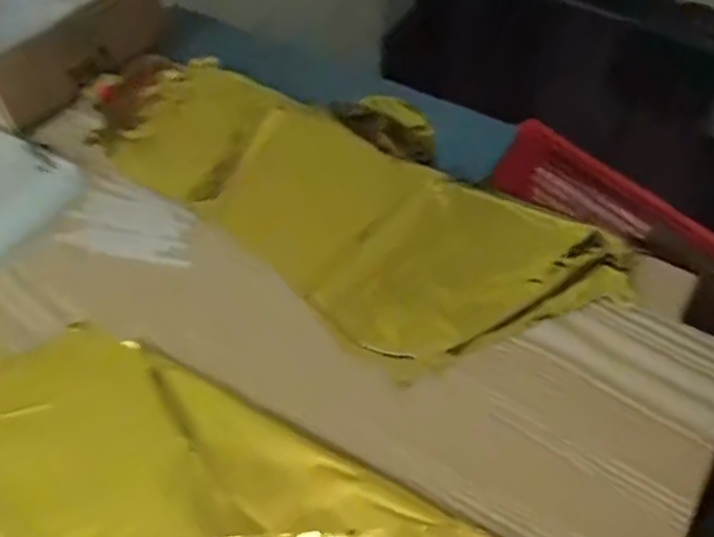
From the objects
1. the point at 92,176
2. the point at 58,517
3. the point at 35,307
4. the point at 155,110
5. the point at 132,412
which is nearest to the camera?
the point at 58,517

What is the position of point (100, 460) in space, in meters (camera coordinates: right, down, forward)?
(-0.143, 0.106, 0.364)

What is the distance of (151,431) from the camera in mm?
373

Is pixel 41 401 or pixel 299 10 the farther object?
pixel 299 10

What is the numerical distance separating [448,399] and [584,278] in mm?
123

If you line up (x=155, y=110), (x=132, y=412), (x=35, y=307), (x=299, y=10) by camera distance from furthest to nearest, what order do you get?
(x=299, y=10), (x=155, y=110), (x=35, y=307), (x=132, y=412)

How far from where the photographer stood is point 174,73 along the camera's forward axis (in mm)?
577

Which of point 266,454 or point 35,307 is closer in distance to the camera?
point 266,454

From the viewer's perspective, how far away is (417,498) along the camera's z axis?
34.3 centimetres

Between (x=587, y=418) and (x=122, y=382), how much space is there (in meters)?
0.272

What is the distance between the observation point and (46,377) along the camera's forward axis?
392mm

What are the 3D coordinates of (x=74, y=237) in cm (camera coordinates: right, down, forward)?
(-20.1, -2.2, 46.6)

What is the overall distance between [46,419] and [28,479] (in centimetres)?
3.5

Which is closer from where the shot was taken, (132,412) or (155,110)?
(132,412)

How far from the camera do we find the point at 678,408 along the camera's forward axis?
37.4 centimetres

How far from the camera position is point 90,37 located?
56.1 cm

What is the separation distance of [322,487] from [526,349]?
0.149 meters

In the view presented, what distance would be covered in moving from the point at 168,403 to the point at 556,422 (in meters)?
0.225

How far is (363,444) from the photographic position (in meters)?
0.389

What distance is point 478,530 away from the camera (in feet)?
1.093

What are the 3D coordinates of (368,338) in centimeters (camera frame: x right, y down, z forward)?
(0.7, 4.4, 41.1)

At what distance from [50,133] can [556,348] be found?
43.0 centimetres

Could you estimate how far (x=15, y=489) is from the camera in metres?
0.354
